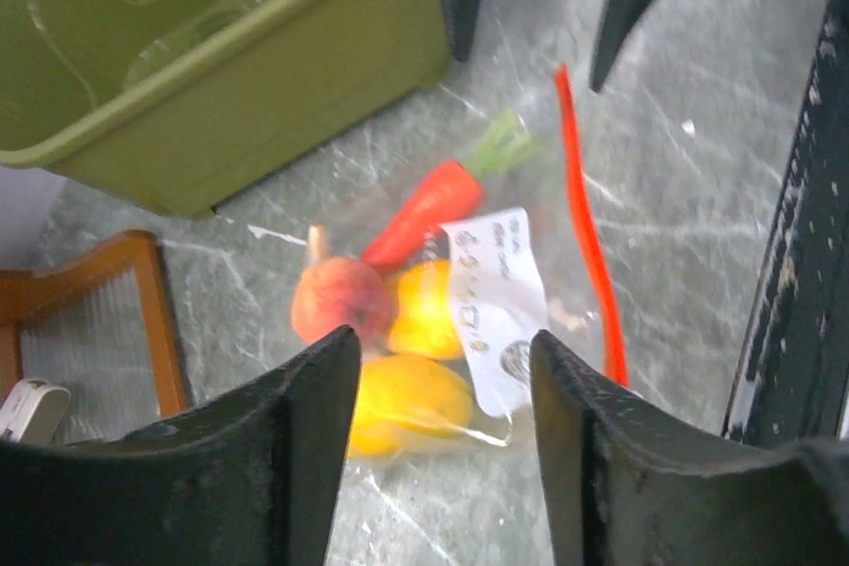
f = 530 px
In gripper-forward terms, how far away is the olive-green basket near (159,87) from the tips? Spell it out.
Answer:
Twenty-three centimetres
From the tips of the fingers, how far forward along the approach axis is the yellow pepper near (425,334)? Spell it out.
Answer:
Ten centimetres
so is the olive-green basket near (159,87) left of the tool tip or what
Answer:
Yes
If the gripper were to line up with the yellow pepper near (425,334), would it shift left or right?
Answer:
Left
